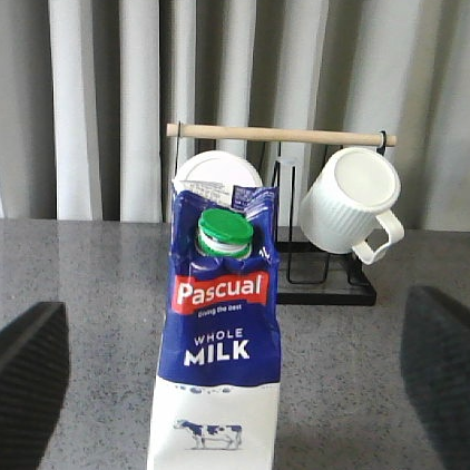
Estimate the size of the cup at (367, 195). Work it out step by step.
Real size ≈ 11.5 cm
Endpoints: (330, 252), (389, 163)
Apparent size = √((389 − 330)² + (252 − 163)²) = 107 px
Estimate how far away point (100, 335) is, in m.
0.513
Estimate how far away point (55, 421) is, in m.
0.111
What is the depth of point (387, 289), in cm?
63.8
